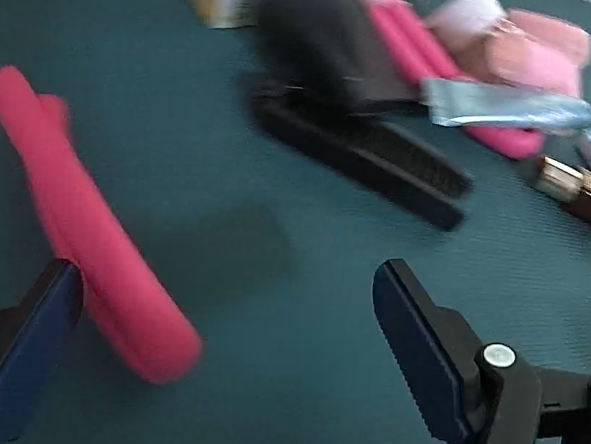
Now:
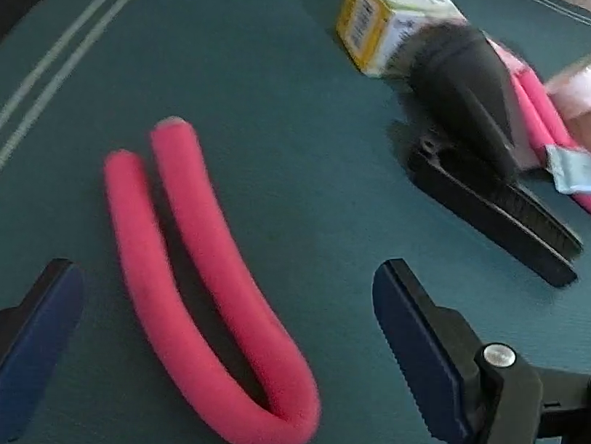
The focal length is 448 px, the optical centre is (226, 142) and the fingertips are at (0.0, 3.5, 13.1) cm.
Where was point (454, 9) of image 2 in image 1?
out of view
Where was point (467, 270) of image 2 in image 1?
[329, 216]
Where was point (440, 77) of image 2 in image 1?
[284, 19]
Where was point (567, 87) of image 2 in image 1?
[450, 17]
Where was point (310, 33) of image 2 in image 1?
out of view
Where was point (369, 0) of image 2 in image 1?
out of view
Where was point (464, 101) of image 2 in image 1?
[307, 37]
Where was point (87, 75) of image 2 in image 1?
out of view
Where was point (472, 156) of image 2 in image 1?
[323, 95]
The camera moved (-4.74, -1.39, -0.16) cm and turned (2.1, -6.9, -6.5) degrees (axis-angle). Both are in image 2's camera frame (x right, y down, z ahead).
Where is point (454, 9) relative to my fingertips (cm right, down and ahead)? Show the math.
In image 1: out of view, so can't triangulate
Depth: about 21.5 cm
Right of the camera: about 12.6 cm
Down from the camera: about -7.3 cm
Offset = (right, down, depth) - fingertips = (12.6, -7.3, 21.5) - (0.0, 3.5, 13.1) = (12.6, -10.8, 8.4) cm
Would the fingertips close on that exact spot? no
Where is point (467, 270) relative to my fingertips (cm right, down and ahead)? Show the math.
In image 1: (329, 216)
Lens distortion: too large to triangulate
Depth: about 16.5 cm
Right of the camera: about 10.3 cm
Down from the camera: about 5.4 cm
Offset = (right, down, depth) - fingertips = (10.3, 5.4, 16.5) - (0.0, 3.5, 13.1) = (10.3, 1.9, 3.4) cm
Would the fingertips close on that exact spot? no
